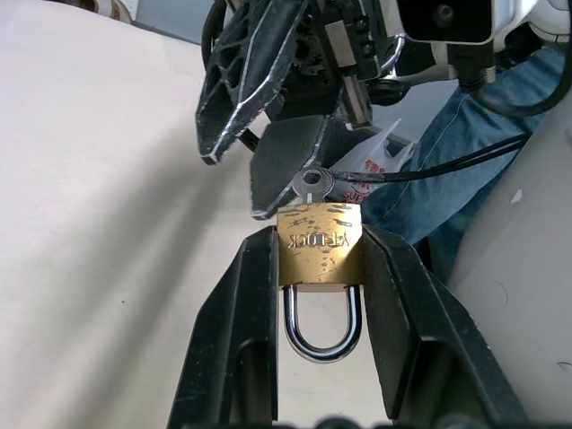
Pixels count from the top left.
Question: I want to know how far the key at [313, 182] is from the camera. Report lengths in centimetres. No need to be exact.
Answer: 12

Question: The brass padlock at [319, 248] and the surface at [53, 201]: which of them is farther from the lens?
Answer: surface at [53, 201]

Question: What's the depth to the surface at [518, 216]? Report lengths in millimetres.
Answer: 249

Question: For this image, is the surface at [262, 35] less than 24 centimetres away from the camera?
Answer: yep

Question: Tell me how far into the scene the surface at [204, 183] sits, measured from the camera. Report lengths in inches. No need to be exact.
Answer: 13

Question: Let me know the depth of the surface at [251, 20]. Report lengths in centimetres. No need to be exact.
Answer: 11

